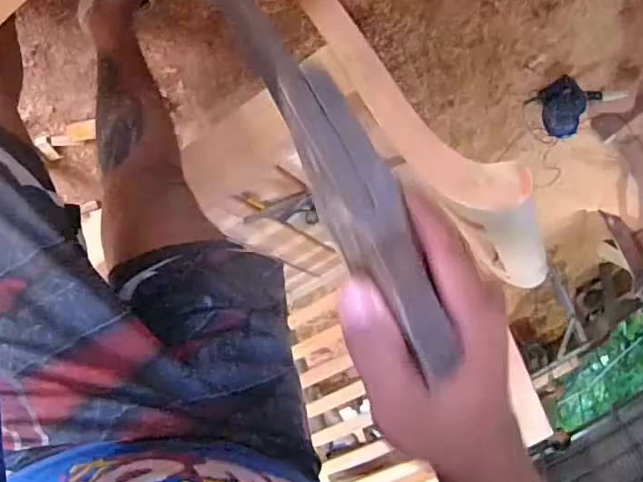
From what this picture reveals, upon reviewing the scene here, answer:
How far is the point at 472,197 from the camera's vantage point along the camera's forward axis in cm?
62.9

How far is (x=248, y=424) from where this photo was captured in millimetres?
474

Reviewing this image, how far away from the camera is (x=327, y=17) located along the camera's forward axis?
772mm

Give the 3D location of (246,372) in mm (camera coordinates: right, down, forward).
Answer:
(-66, 122, 508)

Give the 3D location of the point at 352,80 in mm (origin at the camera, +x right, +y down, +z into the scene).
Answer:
(48, -216, 751)

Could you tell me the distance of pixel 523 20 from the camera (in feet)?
4.61

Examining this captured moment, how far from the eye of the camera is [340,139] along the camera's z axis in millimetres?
218

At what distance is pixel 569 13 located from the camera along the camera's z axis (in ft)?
4.83

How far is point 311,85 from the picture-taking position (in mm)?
217

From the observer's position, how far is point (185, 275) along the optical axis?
558 millimetres

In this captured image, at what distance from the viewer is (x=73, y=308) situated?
415 millimetres
